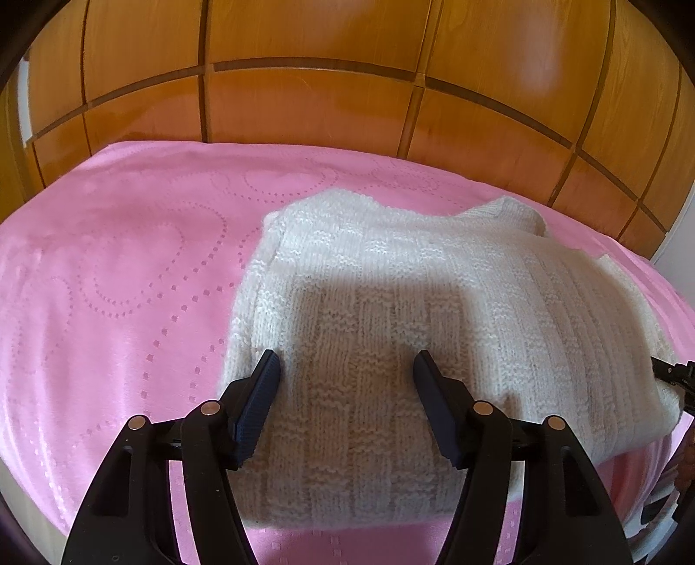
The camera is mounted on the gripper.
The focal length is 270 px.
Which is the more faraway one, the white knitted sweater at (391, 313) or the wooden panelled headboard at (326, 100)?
The wooden panelled headboard.
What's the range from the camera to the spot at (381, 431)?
10.1 cm.
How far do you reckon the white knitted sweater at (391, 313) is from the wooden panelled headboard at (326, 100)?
40.9 cm.
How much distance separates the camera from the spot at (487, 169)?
45.1 cm.
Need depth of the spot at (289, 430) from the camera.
9.8 cm.
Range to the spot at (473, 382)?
11.2 cm.
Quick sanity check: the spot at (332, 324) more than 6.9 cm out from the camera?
Yes.
